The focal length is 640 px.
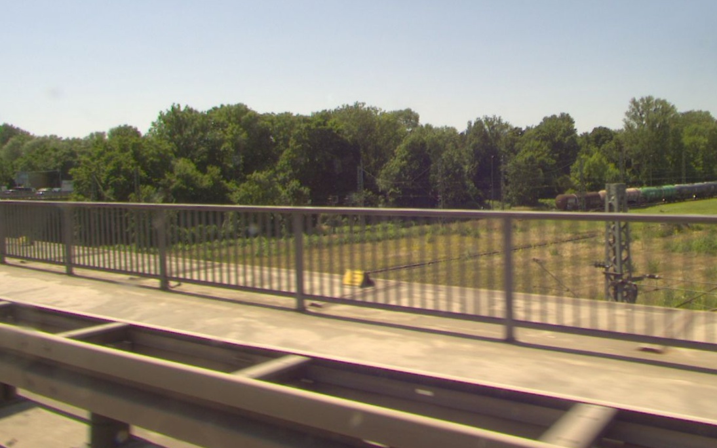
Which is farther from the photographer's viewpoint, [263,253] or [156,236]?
[156,236]

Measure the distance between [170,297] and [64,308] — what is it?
1.02m

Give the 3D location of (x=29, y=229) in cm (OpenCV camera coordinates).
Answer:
(-489, 5, 1057)

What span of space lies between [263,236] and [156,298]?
153 centimetres

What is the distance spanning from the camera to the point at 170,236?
807cm

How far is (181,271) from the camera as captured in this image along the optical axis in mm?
9154

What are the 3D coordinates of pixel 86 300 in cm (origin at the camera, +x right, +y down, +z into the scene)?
(-296, 79, 770)

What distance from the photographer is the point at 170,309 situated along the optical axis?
23.0 ft

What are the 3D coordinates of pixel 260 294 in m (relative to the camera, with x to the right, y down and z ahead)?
(-1.06, 0.75, 7.51)

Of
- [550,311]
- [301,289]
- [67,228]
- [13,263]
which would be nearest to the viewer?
[301,289]

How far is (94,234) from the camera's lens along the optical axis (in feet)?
30.3

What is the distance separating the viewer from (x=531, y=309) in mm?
42780

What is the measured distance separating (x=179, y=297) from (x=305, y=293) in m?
1.82

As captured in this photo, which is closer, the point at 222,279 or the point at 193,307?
the point at 193,307

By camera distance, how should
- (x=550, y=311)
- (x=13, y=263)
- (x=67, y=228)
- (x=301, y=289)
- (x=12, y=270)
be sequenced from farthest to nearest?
(x=550, y=311)
(x=13, y=263)
(x=12, y=270)
(x=67, y=228)
(x=301, y=289)

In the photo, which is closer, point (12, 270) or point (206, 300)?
point (206, 300)

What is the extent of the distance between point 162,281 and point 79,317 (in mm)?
1454

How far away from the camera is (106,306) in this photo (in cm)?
727

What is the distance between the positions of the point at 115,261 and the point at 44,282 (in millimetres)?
1812

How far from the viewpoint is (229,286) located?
23.9 feet

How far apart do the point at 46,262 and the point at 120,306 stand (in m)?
4.43

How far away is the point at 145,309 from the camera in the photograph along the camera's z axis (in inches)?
278

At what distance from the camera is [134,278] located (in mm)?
9005
